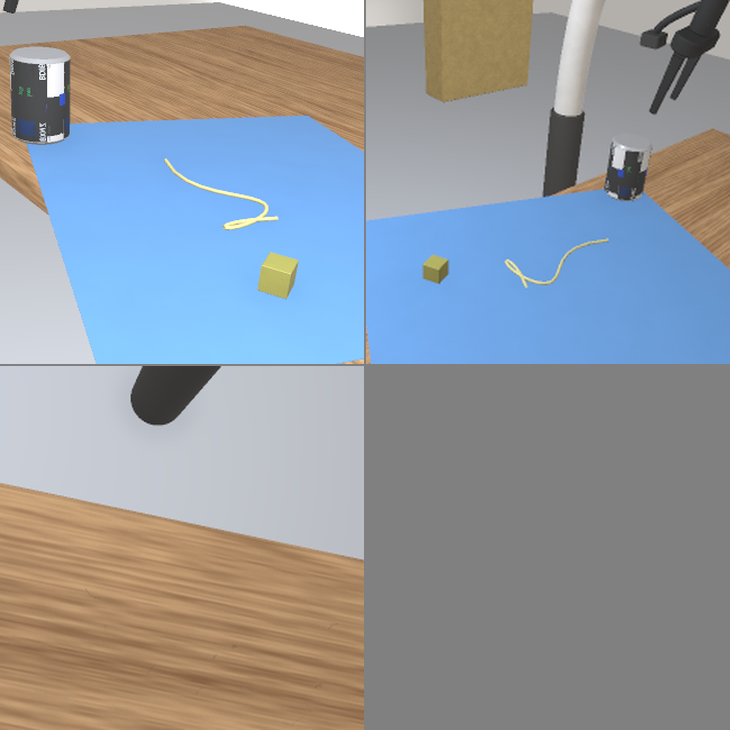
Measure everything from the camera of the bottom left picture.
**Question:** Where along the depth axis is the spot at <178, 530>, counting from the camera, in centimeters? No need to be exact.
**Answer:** Somewhere near 27 centimeters.

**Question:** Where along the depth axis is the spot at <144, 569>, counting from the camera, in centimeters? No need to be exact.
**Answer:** Somewhere near 26 centimeters.

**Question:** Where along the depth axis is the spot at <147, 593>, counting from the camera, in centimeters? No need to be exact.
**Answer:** Somewhere near 26 centimeters.

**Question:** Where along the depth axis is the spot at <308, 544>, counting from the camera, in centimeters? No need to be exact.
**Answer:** Somewhere near 101 centimeters.

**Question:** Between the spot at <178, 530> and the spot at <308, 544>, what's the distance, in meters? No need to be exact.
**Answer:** They're about 0.77 meters apart.

